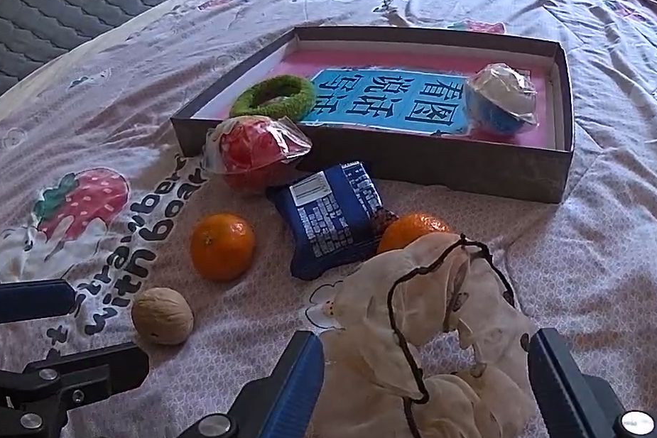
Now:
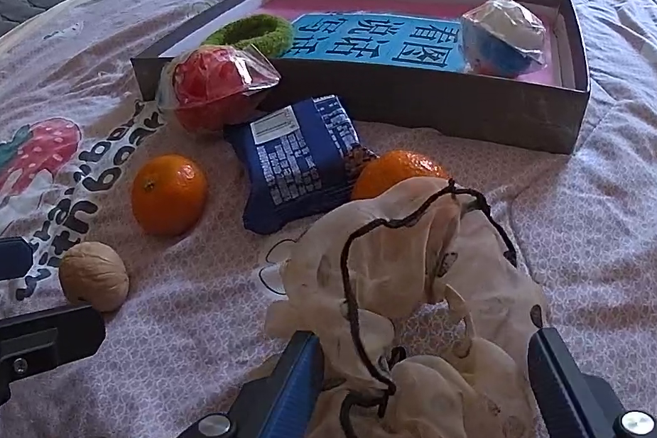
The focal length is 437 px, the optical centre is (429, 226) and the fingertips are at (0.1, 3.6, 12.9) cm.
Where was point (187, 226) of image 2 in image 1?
[240, 273]
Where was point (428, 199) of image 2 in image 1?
[445, 250]
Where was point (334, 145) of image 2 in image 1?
[362, 208]
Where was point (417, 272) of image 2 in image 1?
[439, 308]
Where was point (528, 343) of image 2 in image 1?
[526, 357]
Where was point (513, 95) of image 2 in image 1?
[508, 157]
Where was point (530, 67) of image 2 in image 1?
[523, 127]
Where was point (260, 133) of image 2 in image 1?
[299, 196]
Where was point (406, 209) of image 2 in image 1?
[428, 258]
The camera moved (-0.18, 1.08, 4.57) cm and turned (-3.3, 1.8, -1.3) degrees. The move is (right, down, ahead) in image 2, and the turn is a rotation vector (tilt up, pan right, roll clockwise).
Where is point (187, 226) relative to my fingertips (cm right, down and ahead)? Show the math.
Same point in image 1: (240, 273)
Lens distortion: too large to triangulate
Depth ≈ 17.5 cm
Right of the camera ≈ -10.9 cm
Down from the camera ≈ 0.0 cm
From the fingertips = (right, down, depth) - fingertips = (-10.9, 0.0, 17.5) - (0.1, 3.6, 12.9) = (-11.0, -3.6, 4.6) cm
Between the fingers? no
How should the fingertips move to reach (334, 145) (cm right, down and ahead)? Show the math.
Same point in image 1: (362, 208)
Lens distortion: small
Without the rotation = (362, 208) rotated by (3.3, -1.8, 1.3) degrees = (348, 181)
Shift in y = 181 - 145 = 36 px
Pixels from centre = 181 - 226 = -45 px
Depth = (focal length * move down - pixels from centre * move ahead) / shift = (437 * 1.08 - (-45) * 4.57) / 36 = (471.96 - (-205.65)) / 36 = 677.61 / 36 = 18.8 cm
Right of the camera = (x - centre x) * depth / focal length = (334 - 429) * 18.8 / 437 = -4.1 cm
Down from the camera = (y - centre y) * depth / focal length = (145 - 226) * 18.8 / 437 = -3.5 cm
From the fingertips = (right, down, depth) - fingertips = (-4.1, -3.5, 18.8) - (0.1, 3.6, 12.9) = (-4.2, -7.1, 5.9) cm
Between the fingers? no
